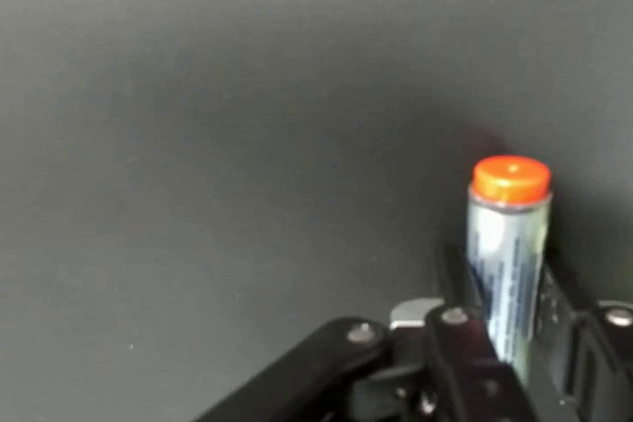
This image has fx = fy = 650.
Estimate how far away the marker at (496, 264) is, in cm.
15.3
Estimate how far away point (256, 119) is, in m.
0.158
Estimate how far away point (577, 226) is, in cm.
17.2
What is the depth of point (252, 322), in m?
0.183
